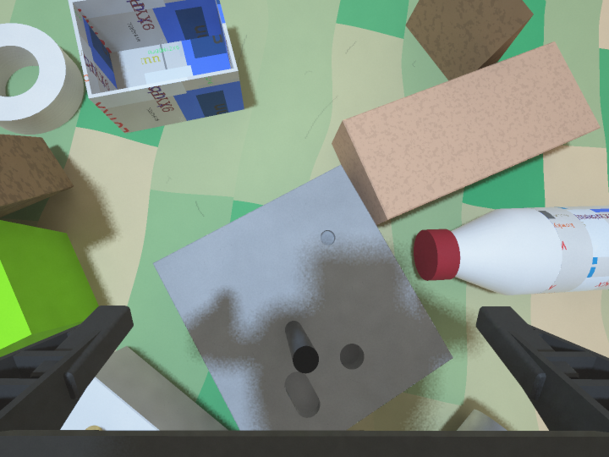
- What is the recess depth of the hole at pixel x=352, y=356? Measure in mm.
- 10 mm
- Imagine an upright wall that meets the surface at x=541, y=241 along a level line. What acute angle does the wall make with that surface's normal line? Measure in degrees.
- 8 deg
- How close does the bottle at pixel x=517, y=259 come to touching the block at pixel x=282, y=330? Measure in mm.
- 10 mm
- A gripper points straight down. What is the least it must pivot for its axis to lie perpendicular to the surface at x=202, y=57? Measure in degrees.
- 0 deg
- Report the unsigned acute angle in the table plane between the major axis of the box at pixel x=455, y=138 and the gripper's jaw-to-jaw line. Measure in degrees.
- 24 deg
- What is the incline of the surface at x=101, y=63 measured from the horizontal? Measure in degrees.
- 90 deg
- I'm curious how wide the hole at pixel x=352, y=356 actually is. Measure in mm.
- 14 mm
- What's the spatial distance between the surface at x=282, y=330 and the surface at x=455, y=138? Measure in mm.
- 149 mm
